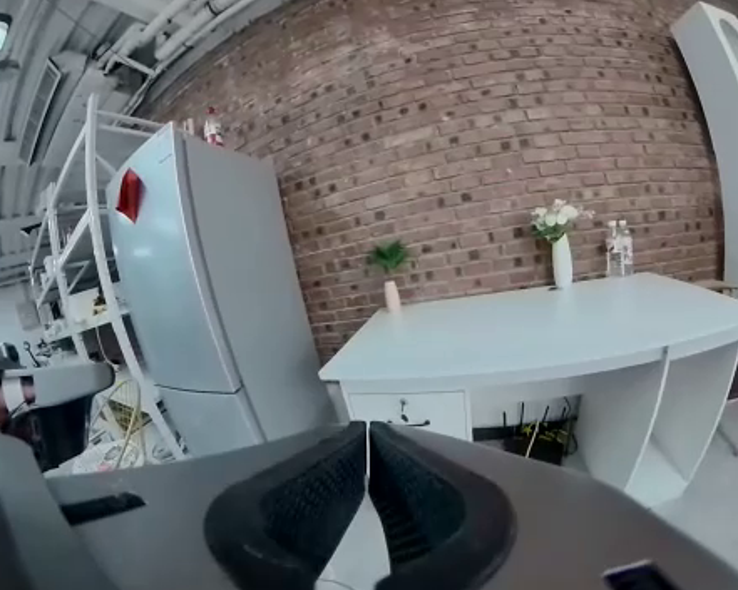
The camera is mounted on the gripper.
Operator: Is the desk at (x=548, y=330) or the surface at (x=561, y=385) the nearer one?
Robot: the desk at (x=548, y=330)
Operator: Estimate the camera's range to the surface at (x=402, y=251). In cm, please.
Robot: about 100.3cm
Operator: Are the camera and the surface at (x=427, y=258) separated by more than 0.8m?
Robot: yes
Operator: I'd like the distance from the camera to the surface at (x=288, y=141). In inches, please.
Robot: about 43.2in
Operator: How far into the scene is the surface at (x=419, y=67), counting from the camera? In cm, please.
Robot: about 87.1cm
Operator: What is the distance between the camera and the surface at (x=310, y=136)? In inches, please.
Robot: about 41.9in
